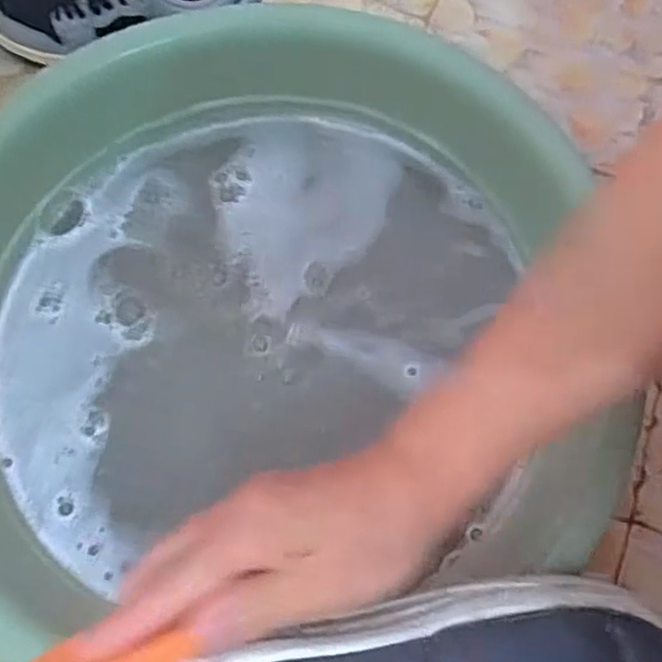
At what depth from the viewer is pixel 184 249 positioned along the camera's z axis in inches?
20.09

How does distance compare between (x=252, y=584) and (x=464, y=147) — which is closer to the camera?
(x=252, y=584)

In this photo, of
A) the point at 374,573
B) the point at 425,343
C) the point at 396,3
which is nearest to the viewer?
the point at 374,573

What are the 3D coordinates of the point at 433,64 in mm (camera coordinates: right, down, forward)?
(72, -188, 487)

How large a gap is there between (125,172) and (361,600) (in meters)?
0.377

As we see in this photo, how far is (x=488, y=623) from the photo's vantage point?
30.7cm

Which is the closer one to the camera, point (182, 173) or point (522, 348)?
point (522, 348)

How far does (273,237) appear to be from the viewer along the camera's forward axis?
51.9 cm

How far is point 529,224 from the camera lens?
49.4 centimetres

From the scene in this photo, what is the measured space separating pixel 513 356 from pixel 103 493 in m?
0.284

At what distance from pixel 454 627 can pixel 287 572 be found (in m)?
0.078

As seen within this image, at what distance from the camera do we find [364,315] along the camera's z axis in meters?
0.497

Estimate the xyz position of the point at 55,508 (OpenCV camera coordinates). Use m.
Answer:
(-0.173, 0.111, 0.441)

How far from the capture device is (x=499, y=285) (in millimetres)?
501

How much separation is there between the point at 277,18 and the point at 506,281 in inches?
9.81

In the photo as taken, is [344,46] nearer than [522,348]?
No

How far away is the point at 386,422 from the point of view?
0.471 meters

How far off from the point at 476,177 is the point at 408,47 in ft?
0.345

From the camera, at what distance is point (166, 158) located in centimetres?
53.4

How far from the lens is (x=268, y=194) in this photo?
1.727 ft

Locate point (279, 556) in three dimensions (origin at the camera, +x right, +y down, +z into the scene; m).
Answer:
(-0.021, 0.091, 0.286)

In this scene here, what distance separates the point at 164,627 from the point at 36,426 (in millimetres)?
228

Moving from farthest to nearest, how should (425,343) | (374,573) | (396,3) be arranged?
(396,3)
(425,343)
(374,573)
